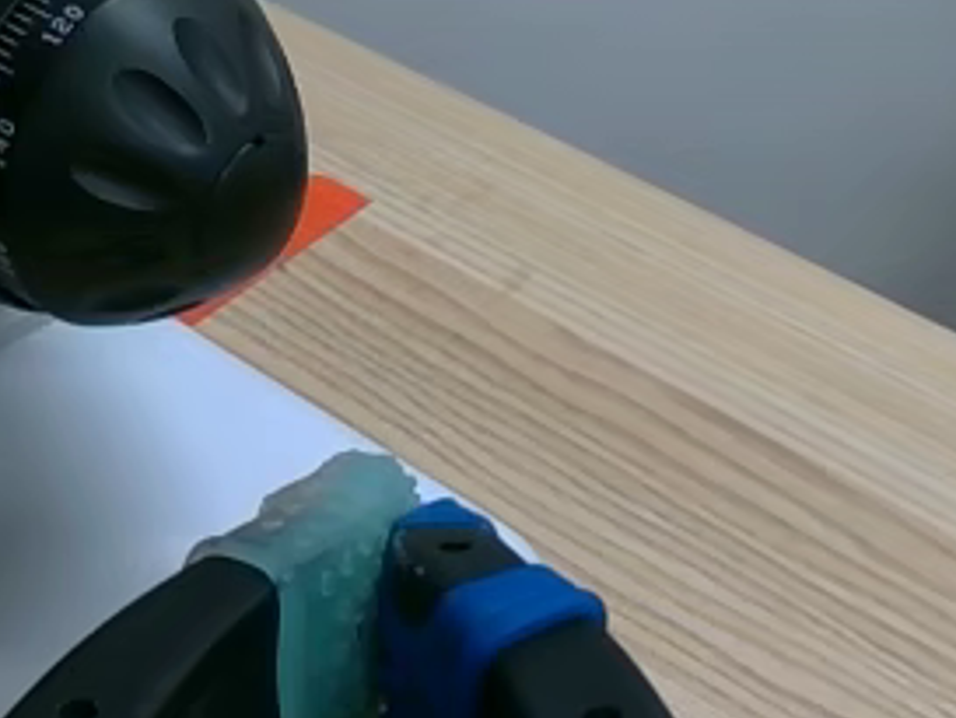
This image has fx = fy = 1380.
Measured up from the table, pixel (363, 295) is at 0.0 cm.
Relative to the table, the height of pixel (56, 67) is 14.1 cm.
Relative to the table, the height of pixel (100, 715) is 14.7 cm.
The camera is 22.5 cm above the table.
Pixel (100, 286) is 11.7 cm above the table.
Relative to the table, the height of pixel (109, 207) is 12.9 cm.
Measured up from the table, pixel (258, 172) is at 12.9 cm.
